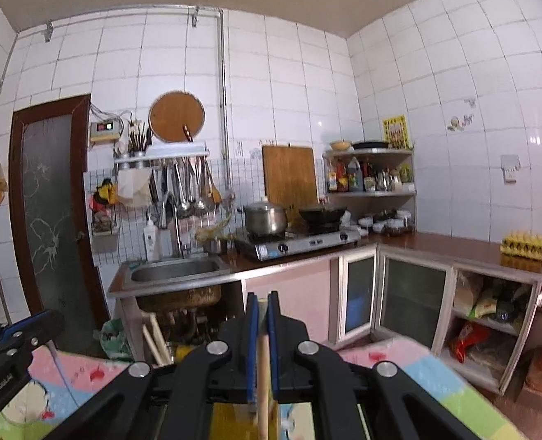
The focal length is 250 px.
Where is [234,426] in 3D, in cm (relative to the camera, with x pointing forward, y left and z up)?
(18.9, 3.4, -20.4)

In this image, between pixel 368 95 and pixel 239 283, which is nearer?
pixel 239 283

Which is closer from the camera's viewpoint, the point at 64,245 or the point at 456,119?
the point at 64,245

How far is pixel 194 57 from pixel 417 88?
1721 millimetres

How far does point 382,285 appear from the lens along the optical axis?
1.493m

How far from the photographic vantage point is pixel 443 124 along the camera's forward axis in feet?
4.809

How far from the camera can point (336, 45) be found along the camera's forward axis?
207.3 centimetres

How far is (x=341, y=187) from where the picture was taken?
6.503 feet

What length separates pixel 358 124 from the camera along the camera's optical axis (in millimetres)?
2205

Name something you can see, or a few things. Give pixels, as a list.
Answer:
- wooden chopstick (264, 423)

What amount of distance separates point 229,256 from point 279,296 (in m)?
0.372

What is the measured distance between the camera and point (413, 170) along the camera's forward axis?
1794 millimetres

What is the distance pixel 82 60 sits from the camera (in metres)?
1.136

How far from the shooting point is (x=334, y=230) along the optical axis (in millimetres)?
1553

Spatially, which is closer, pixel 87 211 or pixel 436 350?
pixel 436 350

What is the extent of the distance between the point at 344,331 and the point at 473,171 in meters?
1.414

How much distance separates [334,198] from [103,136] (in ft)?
5.737

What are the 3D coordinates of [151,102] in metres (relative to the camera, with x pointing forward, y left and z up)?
(1.408, 0.771, 0.783)
